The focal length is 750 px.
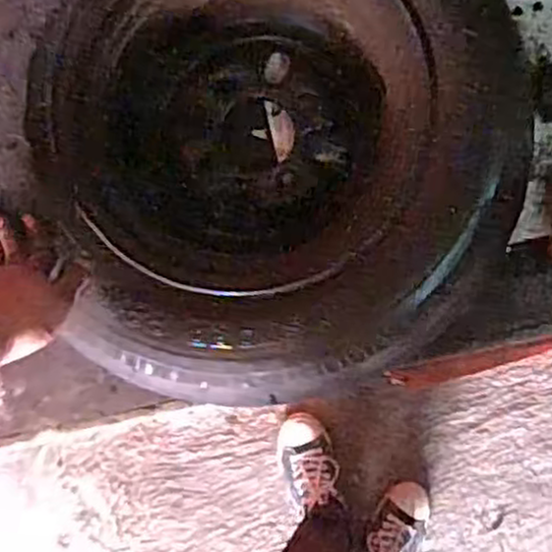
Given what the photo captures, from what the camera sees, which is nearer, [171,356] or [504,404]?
[171,356]

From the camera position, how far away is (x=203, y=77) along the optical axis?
0.763 m

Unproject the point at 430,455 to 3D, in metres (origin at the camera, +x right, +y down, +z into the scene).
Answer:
(0.285, 0.331, 1.349)

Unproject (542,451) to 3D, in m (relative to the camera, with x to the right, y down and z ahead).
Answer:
(0.499, 0.328, 1.346)

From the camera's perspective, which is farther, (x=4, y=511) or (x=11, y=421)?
(x=4, y=511)

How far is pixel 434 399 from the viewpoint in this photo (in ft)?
4.445

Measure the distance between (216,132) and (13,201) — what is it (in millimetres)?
213

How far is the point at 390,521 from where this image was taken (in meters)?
1.319

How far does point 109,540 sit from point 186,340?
900mm

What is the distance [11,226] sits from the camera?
664 millimetres

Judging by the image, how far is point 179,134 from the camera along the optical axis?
76.7cm

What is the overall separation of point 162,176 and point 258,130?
0.364 ft

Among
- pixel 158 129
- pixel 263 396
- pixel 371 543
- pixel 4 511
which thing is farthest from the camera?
pixel 4 511

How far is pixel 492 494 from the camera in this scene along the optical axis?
1340 millimetres

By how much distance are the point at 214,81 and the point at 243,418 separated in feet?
2.562

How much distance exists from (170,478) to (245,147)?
817 millimetres

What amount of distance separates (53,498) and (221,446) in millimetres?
347

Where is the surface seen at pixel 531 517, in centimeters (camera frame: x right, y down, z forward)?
(47.4, 44.8, 133.2)

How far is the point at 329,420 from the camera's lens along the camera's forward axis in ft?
4.390

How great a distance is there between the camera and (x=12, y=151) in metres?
0.673

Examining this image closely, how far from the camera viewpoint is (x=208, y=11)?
74.5 centimetres

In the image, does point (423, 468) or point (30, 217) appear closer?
point (30, 217)

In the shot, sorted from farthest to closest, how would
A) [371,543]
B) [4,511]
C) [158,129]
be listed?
[4,511] > [371,543] > [158,129]
